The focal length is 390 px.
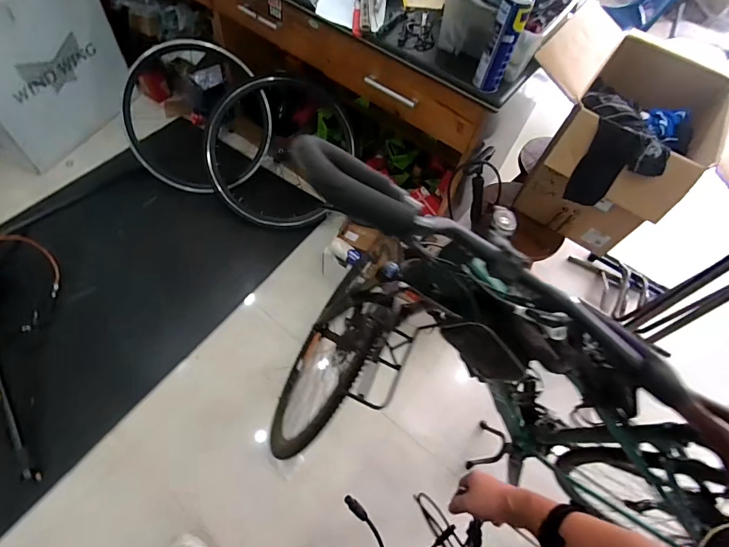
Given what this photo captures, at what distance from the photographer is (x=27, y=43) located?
1.52 meters

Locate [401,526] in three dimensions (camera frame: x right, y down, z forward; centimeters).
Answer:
(11.8, 80.7, 132.1)

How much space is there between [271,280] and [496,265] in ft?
4.21

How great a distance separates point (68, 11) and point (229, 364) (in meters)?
1.69

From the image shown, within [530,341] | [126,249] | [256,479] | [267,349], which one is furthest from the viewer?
[126,249]

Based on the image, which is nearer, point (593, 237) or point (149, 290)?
point (593, 237)

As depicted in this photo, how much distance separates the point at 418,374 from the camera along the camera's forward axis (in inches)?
56.83

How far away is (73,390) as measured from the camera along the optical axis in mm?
1383

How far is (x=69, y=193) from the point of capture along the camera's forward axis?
170.0cm

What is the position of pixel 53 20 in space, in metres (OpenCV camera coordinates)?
(-1.328, -1.081, 1.588)

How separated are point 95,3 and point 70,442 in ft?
6.12

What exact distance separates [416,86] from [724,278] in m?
1.05

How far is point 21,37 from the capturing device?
149.7cm

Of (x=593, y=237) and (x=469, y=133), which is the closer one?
(x=469, y=133)

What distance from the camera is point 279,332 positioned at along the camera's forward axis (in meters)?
1.51

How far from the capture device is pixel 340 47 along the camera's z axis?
1.17 meters

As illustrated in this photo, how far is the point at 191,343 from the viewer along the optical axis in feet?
5.17

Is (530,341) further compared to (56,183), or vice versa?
(56,183)

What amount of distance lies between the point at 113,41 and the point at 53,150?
0.62 meters

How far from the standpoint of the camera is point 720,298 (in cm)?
116.9

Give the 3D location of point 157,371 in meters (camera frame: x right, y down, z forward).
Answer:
(-0.790, 0.366, 1.511)

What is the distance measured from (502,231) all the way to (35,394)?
1.61 meters

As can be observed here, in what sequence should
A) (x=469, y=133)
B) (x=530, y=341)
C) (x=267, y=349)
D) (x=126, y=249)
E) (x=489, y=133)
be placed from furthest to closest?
(x=489, y=133), (x=126, y=249), (x=267, y=349), (x=469, y=133), (x=530, y=341)
